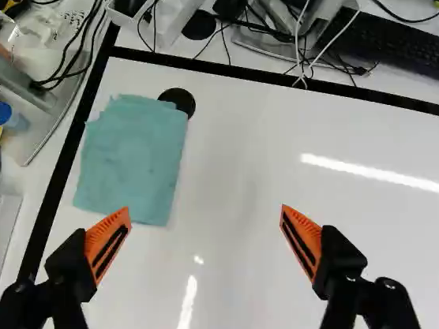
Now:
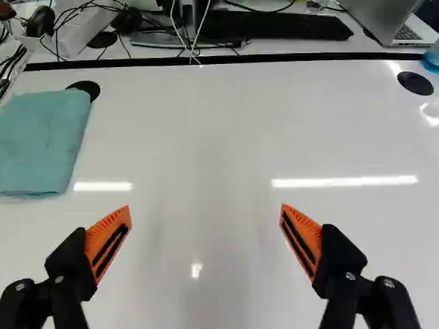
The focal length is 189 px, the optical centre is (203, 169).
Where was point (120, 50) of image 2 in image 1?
[220, 50]
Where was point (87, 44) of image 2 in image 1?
[182, 30]
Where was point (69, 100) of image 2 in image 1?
[168, 120]
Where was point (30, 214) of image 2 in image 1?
[138, 239]
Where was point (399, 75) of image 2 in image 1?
out of view
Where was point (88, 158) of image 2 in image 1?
[184, 193]
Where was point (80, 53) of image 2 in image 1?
[174, 43]
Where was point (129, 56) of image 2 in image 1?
[229, 61]
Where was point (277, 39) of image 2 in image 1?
[405, 71]
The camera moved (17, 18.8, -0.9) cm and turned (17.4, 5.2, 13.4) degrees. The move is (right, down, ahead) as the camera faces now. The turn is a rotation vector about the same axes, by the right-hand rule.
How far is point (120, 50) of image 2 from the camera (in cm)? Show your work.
In image 1: (220, 50)
Lens distortion: small
With the camera's turn undone = (220, 50) rotated by (-17.4, -5.2, -13.4) degrees = (183, 120)
Shift in y = 120 - 50 = 70 px
Pixels from centre = 120 - 169 = -49 px
Depth = (focal length * move down - pixels from centre * move ahead) / shift = (189 * 18.8 - (-49) * (-0.9)) / 70 = (3553.2 - 44.1) / 70 = 3509.1 / 70 = 50.1 cm
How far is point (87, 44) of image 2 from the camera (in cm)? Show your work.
In image 1: (182, 30)
Lens distortion: small
With the camera's turn undone = (182, 30) rotated by (-17.4, -5.2, -13.4) degrees = (147, 111)
Shift in y = 111 - 44 = 67 px
Pixels from centre = 111 - 169 = -58 px
Depth = (focal length * move down - pixels from centre * move ahead) / shift = (189 * 18.8 - (-58) * (-0.9)) / 67 = (3553.2 - 52.2) / 67 = 3501 / 67 = 52.3 cm
